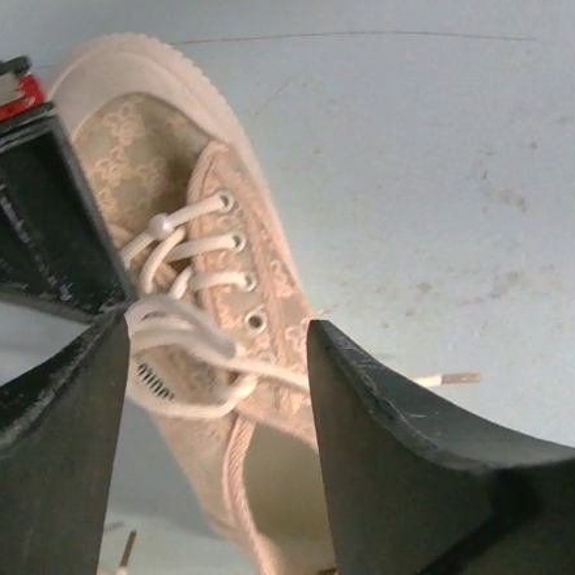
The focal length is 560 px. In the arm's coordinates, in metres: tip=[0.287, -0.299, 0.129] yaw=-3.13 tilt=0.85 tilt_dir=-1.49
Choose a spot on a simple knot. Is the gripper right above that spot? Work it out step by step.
Simple knot: pixel (162, 228)
Going straight down, the gripper lands at: (226, 305)
Gap right in the picture: about -0.024 m
Gap up in the picture: about 0.029 m
Picture right, in the arm's axes = (cos(yaw), sin(yaw)) = (cos(-3.13), sin(-3.13)) = (-1.000, -0.012)
Picture up, in the arm's axes = (-sin(yaw), cos(yaw)) = (0.012, -1.000)
Move = gap right * picture right + gap up * picture up = -0.024 * (-1.000, -0.012) + 0.029 * (0.012, -1.000) = (0.024, -0.029) m
Target = tip + move = (0.287, -0.299) + (0.024, -0.029) = (0.311, -0.328) m
Length of the move = sqrt(0.024^2 + (-0.029)^2) = 0.038 m
Lined up (within 0.02 m)? 0.038 >= 0.02, so no
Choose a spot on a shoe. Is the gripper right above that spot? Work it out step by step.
Shoe: pixel (220, 314)
Going straight down, the gripper lands at: (226, 305)
Gap right in the picture: about -0.002 m
Gap up in the picture: about -0.003 m
Picture right, in the arm's axes = (cos(yaw), sin(yaw)) = (cos(-3.13), sin(-3.13)) = (-1.000, -0.012)
Picture up, in the arm's axes = (-sin(yaw), cos(yaw)) = (0.012, -1.000)
Move = gap right * picture right + gap up * picture up = -0.002 * (-1.000, -0.012) + (-0.003) * (0.012, -1.000) = (0.002, 0.003) m
Target = tip + move = (0.287, -0.299) + (0.002, 0.003) = (0.289, -0.296) m
Length of the move = sqrt(0.002^2 + 0.003^2) = 0.004 m
Lined up (within 0.02 m)? 0.004 < 0.02, so yes
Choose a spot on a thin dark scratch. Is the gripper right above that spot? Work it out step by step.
Thin dark scratch: pixel (335, 33)
Going straight down, the gripper lands at: (226, 305)
Gap right in the picture: about 0.046 m
Gap up in the picture: about 0.120 m
Picture right, in the arm's axes = (cos(yaw), sin(yaw)) = (cos(-3.13), sin(-3.13)) = (-1.000, -0.012)
Picture up, in the arm's axes = (-sin(yaw), cos(yaw)) = (0.012, -1.000)
Move = gap right * picture right + gap up * picture up = 0.046 * (-1.000, -0.012) + 0.120 * (0.012, -1.000) = (-0.045, -0.121) m
Target = tip + move = (0.287, -0.299) + (-0.045, -0.121) = (0.242, -0.420) m
Length of the move = sqrt((-0.045)^2 + (-0.121)^2) = 0.129 m
Lined up (within 0.02 m)? 0.129 >= 0.02, so no
